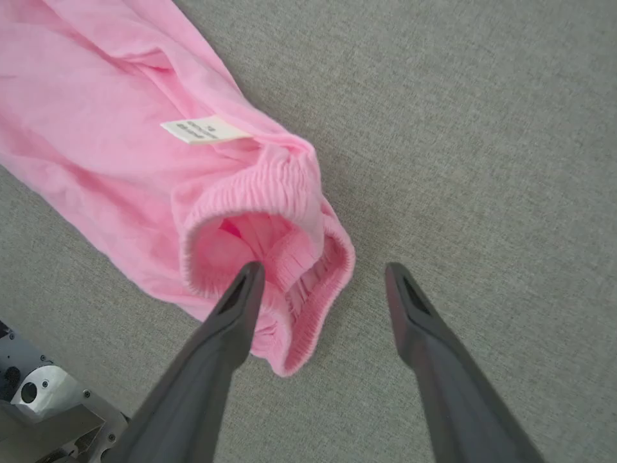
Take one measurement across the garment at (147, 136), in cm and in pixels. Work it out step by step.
Physical size ≈ 12.8 cm
Opposite edges: (74, 225), (215, 56)
Apparent size = sqrt((215 - 74)^2 + (225 - 56)^2) = 220 px
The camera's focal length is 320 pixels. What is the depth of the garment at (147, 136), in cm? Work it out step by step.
Distance = focal length * physical size / apparent size = 320 * 12.8 / 220 = 18.6 cm
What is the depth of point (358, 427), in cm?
18.1
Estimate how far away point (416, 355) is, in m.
0.083
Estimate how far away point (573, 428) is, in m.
0.171
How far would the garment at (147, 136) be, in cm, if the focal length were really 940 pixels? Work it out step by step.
Distance = focal length * physical size / apparent size = 940 * 12.8 / 220 = 54.7 cm
